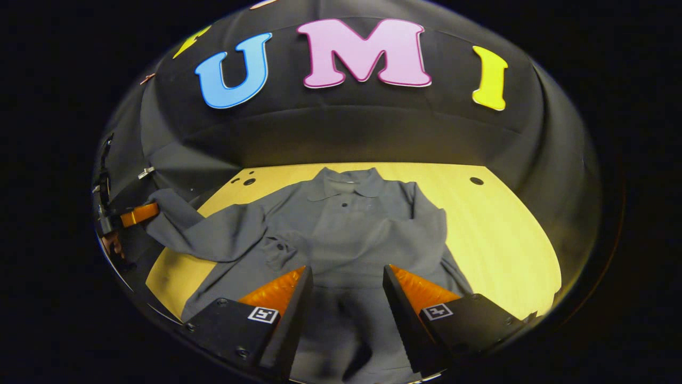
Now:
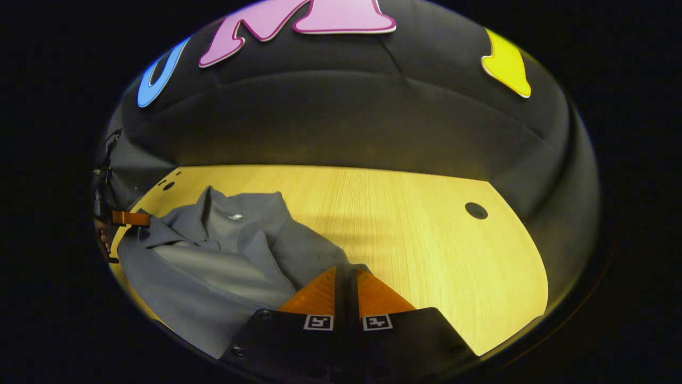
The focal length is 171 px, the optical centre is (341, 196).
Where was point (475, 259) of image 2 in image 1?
[478, 200]
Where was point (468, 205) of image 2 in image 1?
[471, 178]
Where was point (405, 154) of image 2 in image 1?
[432, 152]
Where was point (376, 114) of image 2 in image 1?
[418, 131]
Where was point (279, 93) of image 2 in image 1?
[367, 118]
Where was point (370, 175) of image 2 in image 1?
[414, 165]
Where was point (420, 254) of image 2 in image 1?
[451, 197]
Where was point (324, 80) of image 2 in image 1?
[393, 113]
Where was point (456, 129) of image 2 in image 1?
[459, 136]
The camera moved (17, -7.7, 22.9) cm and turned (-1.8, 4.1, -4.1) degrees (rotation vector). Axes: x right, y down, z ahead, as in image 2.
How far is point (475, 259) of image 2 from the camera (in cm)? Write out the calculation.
Same point in image 1: (478, 200)
Lens distortion: too large to triangulate
Estimated depth ≈ 17.8 cm
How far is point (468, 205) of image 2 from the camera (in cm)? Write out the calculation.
Same point in image 1: (471, 178)
Lens distortion: too large to triangulate
Estimated depth ≈ 27.6 cm
